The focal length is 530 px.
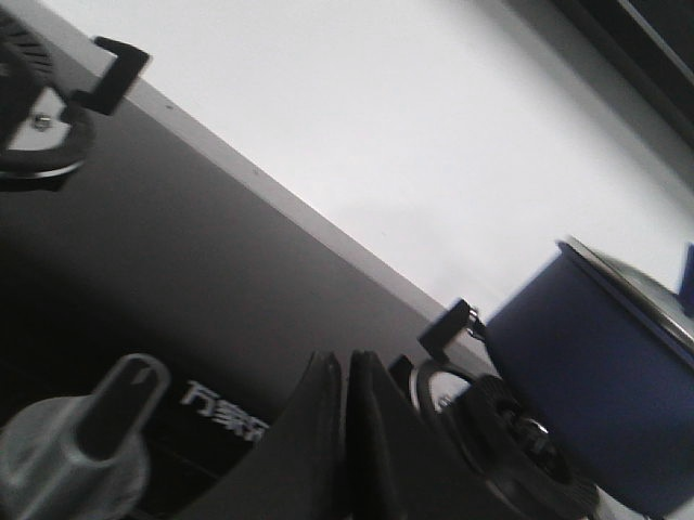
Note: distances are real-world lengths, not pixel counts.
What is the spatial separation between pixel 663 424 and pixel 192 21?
48.7cm

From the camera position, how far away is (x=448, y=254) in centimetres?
60.7

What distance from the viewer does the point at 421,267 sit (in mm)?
612

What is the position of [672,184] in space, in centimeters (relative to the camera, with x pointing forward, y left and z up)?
(58.8, -35.4, 5.9)

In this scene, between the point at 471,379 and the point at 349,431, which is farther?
the point at 471,379

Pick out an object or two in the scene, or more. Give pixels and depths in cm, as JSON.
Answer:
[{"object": "pot", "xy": [602, 374], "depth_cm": 29.0}, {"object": "silver knob", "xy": [76, 460], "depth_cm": 13.9}]

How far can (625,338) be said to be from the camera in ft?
0.938

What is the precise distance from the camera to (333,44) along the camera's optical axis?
20.41 inches

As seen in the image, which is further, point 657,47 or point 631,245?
point 631,245

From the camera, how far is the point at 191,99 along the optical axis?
0.533 m

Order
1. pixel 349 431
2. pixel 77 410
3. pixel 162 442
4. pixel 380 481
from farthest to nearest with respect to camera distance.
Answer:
pixel 162 442 → pixel 77 410 → pixel 349 431 → pixel 380 481

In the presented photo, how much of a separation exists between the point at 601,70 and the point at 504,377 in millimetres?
365

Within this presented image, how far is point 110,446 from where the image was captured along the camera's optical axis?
145 millimetres

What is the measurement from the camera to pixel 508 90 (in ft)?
1.778

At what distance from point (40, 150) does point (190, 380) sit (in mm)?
154

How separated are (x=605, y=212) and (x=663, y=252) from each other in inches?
3.56

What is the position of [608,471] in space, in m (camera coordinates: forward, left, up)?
(0.290, -0.140, -0.125)

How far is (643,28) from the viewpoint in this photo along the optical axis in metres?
0.459
